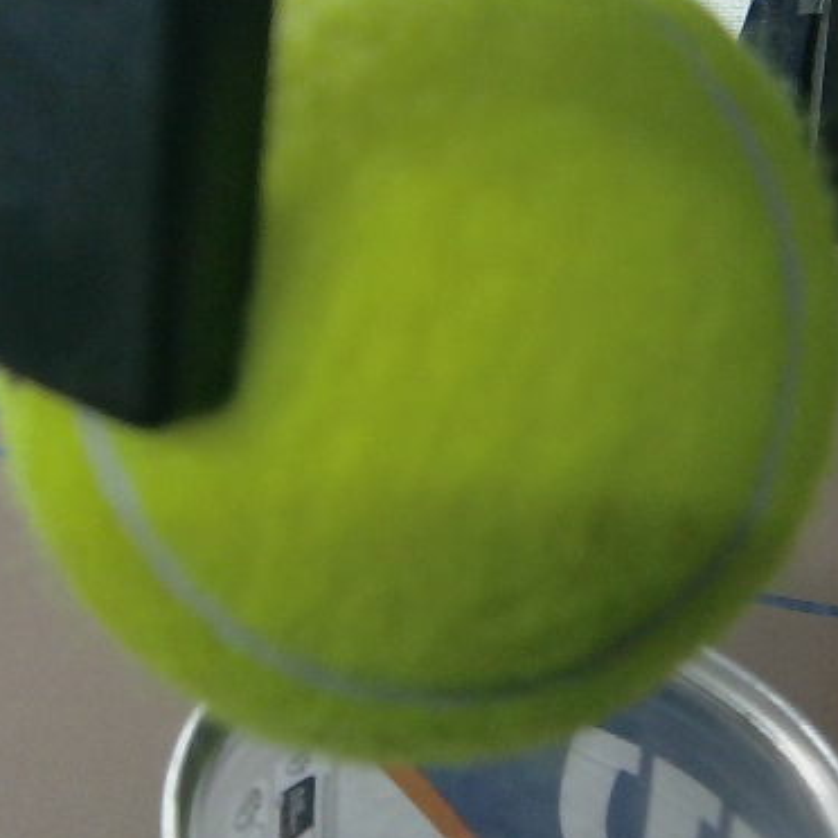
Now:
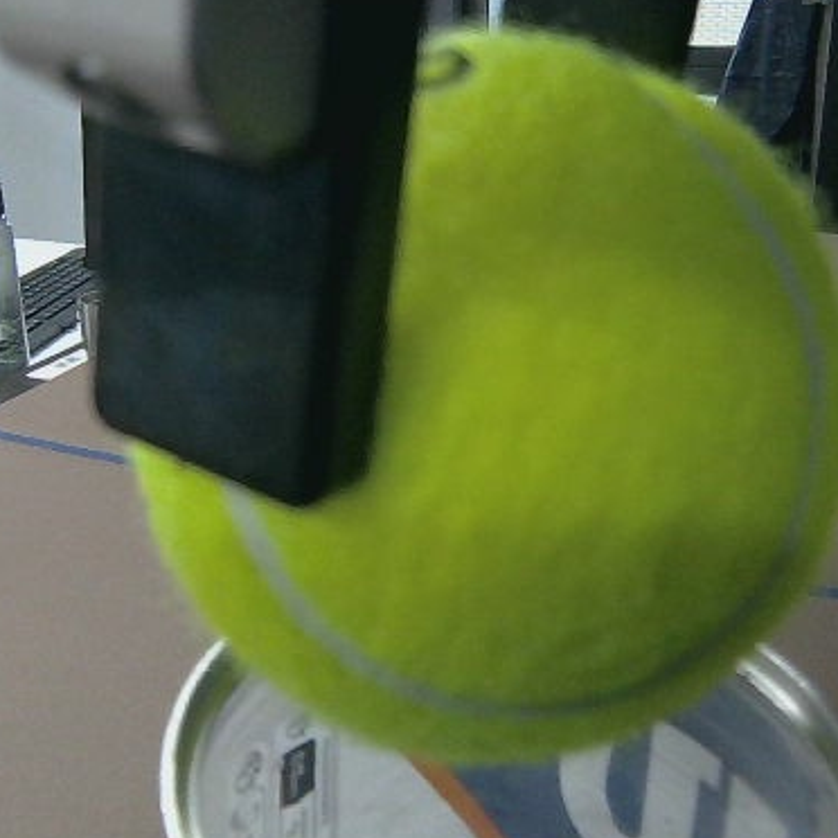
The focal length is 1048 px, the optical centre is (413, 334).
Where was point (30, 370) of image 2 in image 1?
hidden
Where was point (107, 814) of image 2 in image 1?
out of view
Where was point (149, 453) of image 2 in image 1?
moved
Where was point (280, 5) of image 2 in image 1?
moved
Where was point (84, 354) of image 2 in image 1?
hidden
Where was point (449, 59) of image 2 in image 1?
moved
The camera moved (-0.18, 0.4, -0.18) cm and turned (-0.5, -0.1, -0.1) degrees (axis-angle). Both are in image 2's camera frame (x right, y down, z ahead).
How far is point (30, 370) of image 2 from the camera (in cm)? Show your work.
Same point in image 1: hidden, so can't triangulate
Estimated depth ≈ 99.8 cm
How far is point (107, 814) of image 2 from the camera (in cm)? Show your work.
Same point in image 1: out of view, so can't triangulate
Estimated depth ≈ 38.6 cm
